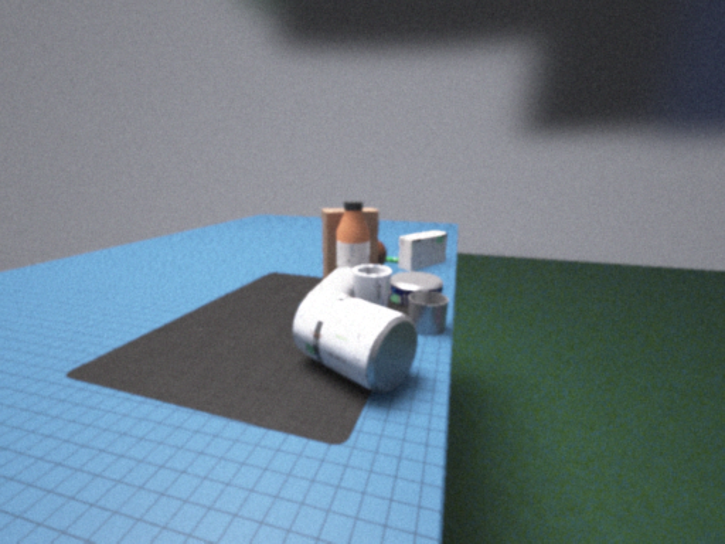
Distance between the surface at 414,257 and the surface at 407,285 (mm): 206mm
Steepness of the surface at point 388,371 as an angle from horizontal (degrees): 90 degrees
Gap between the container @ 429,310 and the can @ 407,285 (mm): 39mm
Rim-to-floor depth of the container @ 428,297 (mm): 40mm
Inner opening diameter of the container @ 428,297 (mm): 47mm
